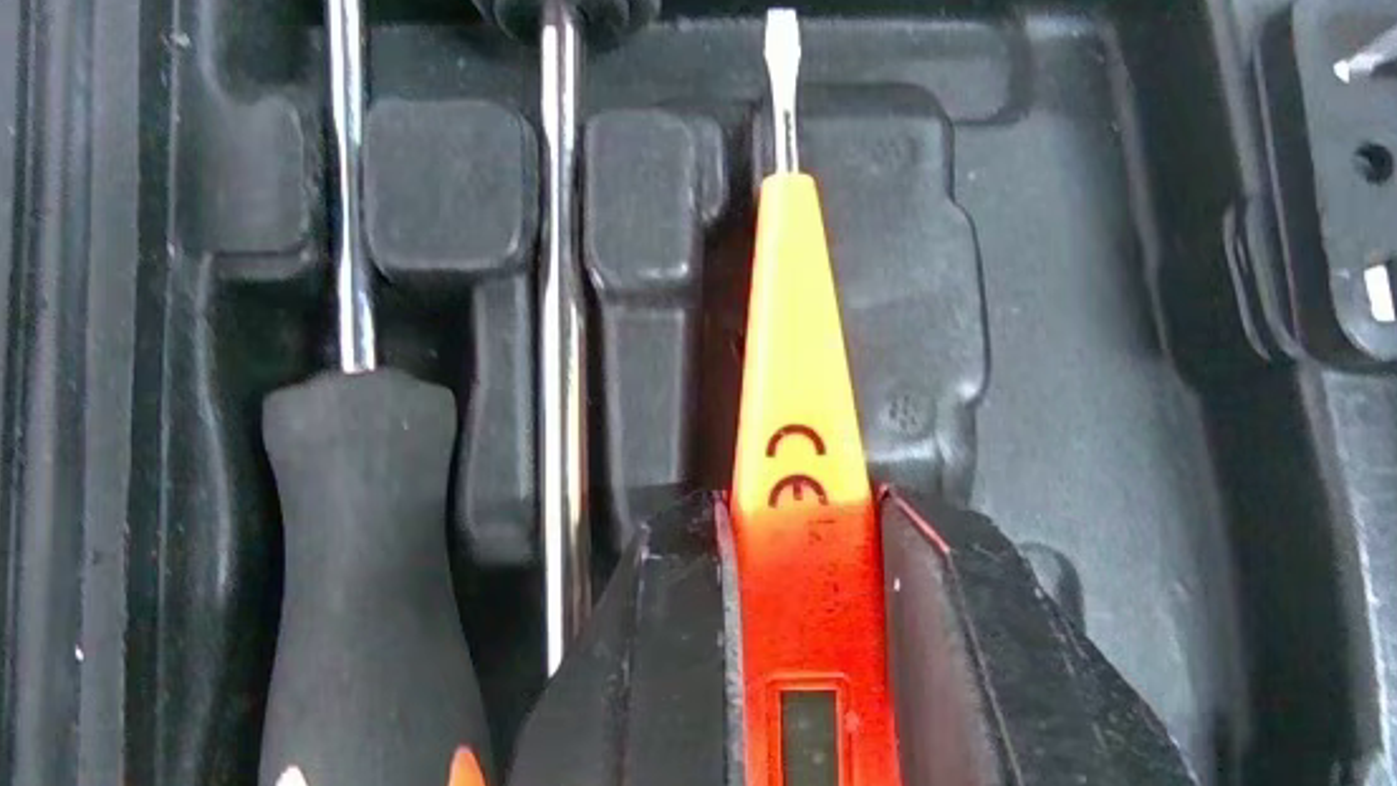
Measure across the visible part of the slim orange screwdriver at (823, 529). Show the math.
True size ≈ 1.4 cm
Endpoints: (733, 531), (877, 529)
Size in pixels = √((877 − 733)² + (531 − 529)²) = 144 px
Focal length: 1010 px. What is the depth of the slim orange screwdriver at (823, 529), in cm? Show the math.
Depth = focal length × true size / size in pixels = 1010 × 1.4 / 144 = 9.8 cm
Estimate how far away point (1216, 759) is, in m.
0.12
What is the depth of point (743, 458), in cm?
9.8
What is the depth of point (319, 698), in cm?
9.5
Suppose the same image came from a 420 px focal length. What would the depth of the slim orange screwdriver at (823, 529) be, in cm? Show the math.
Depth = focal length × true size / size in pixels = 420 × 1.4 / 144 = 4.1 cm
